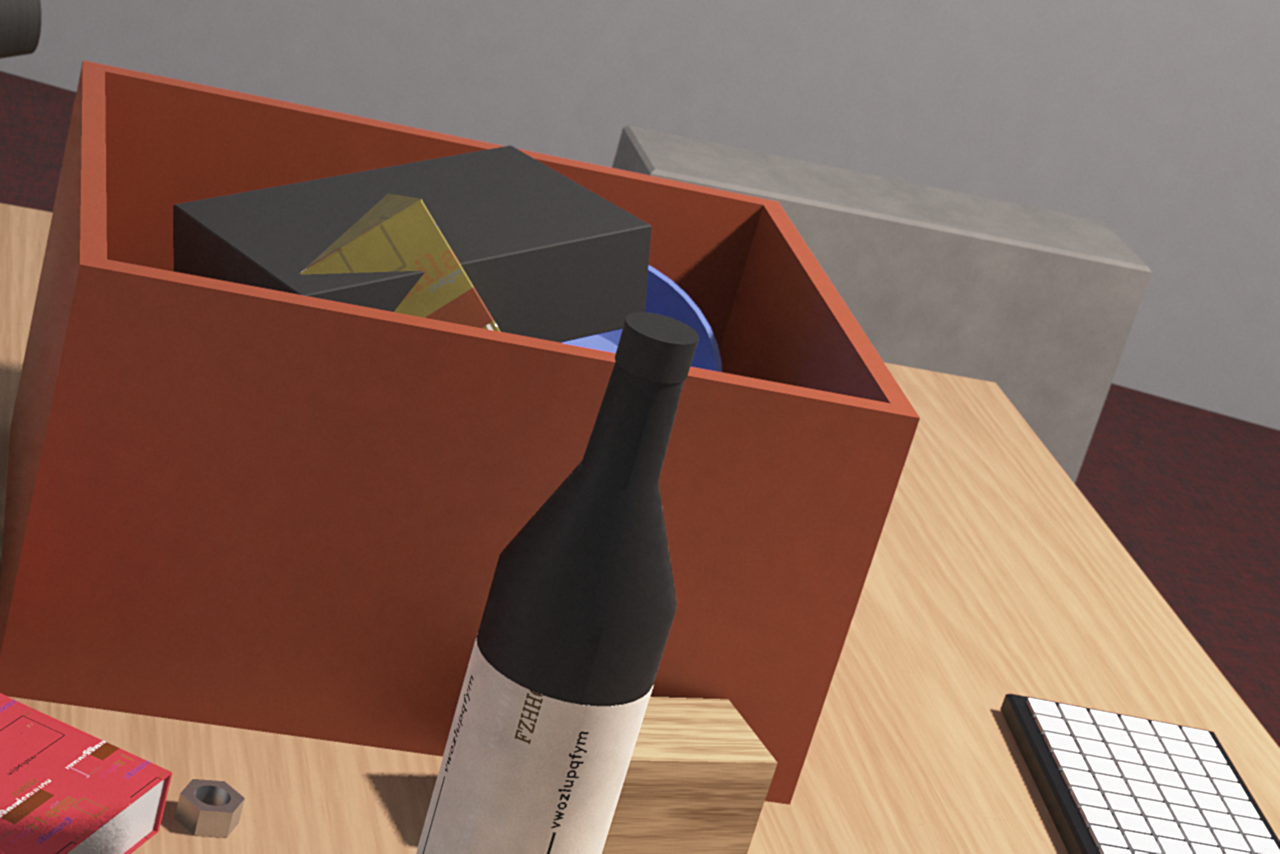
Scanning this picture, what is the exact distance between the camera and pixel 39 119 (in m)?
4.431

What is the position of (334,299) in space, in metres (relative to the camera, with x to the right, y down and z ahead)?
(-0.144, -0.060, 1.264)

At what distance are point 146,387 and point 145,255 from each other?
292 millimetres

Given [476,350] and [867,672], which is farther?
[867,672]

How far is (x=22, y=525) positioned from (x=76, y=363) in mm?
103

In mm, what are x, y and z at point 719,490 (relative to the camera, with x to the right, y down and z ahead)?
(38, 30, 1281)

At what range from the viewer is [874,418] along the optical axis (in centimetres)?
127.9

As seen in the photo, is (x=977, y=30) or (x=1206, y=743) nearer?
(x=1206, y=743)

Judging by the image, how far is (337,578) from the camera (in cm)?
126.3

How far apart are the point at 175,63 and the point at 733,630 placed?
344.9 centimetres

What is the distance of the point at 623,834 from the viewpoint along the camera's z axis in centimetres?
126.7

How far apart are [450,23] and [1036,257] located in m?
2.086

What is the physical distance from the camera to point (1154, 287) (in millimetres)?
4612

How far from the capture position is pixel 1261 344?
4636mm

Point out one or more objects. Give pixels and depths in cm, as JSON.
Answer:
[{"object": "nut", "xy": [209, 808], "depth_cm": 119.2}]

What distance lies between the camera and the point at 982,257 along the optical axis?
2.619m

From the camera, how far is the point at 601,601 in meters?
1.066
